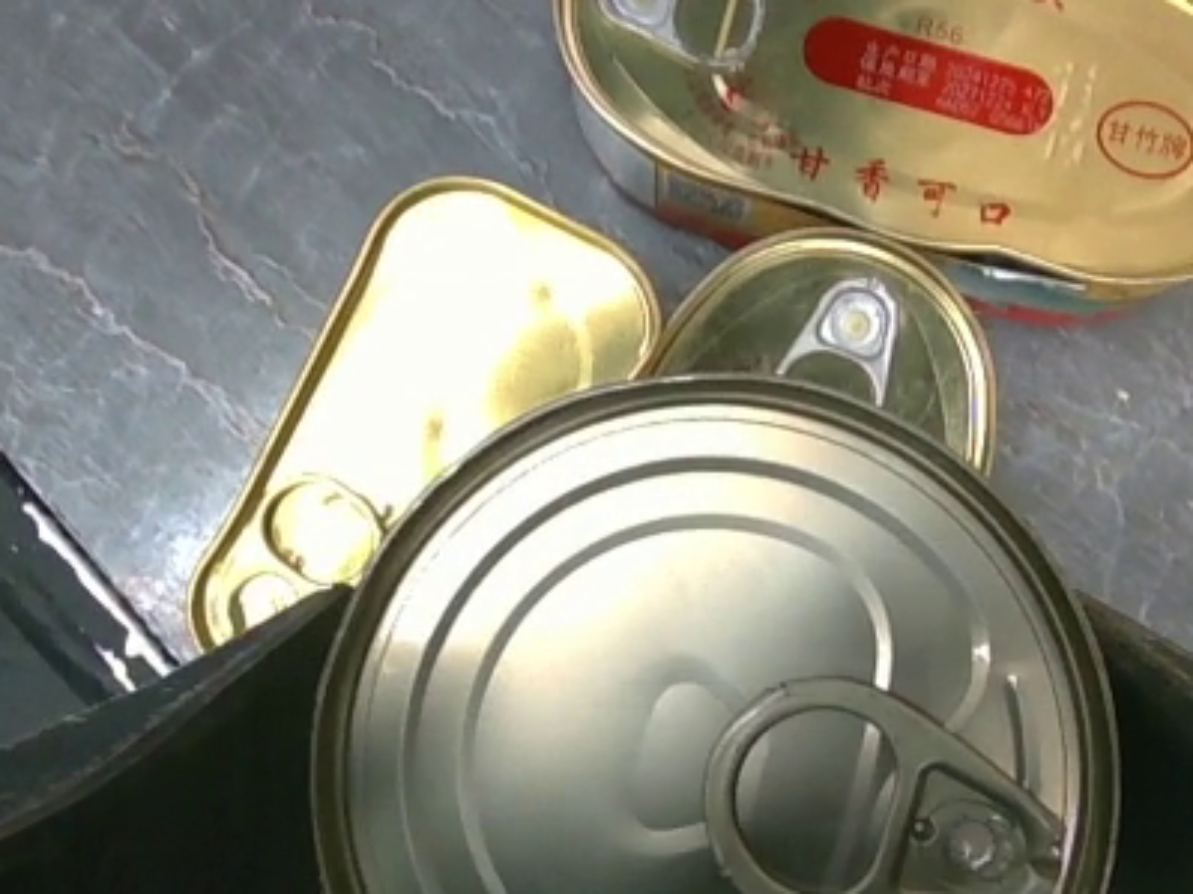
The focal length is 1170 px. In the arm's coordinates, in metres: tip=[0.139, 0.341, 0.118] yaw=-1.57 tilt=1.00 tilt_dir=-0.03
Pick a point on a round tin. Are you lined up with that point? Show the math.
Round tin: at (713, 778)
Where the gripper would land if lowered vertically: (694, 628)
Gap right in the picture ≈ 0.000 m
Gap up in the picture ≈ -0.013 m
Picture right, in the arm's axes = (cos(yaw), sin(yaw)) = (cos(-1.57), sin(-1.57)) = (0.001, -1.000)
Picture up, in the arm's axes = (-sin(yaw), cos(yaw)) = (1.000, 0.001)
Move = gap right · picture right + gap up · picture up = 0.000 · (0.001, -1.000) + (-0.013) · (1.000, 0.001) = (-0.013, 0.000) m
Target = tip + move = (0.139, 0.341) + (-0.013, 0.000) = (0.126, 0.341) m
Length of the move = √((-0.013)² + 0.000²) = 0.013 m
Lined up (within 0.02 m)? 0.013 < 0.02, so yes
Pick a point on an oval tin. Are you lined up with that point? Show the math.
Oval tin: at (811, 37)
Where the gripper would land if lowered vertically: (694, 628)
Gap right in the picture ≈ 0.024 m
Gap up in the picture ≈ 0.113 m
Picture right, in the arm's axes = (cos(yaw), sin(yaw)) = (cos(-1.57), sin(-1.57)) = (0.001, -1.000)
Picture up, in the arm's axes = (-sin(yaw), cos(yaw)) = (1.000, 0.001)
Move = gap right · picture right + gap up · picture up = 0.024 · (0.001, -1.000) + 0.113 · (1.000, 0.001) = (0.113, -0.024) m
Target = tip + move = (0.139, 0.341) + (0.113, -0.024) = (0.252, 0.317) m
Length of the move = √(0.113² + (-0.024)²) = 0.116 m
Lined up (within 0.02 m)? 0.116 ≥ 0.02, so no
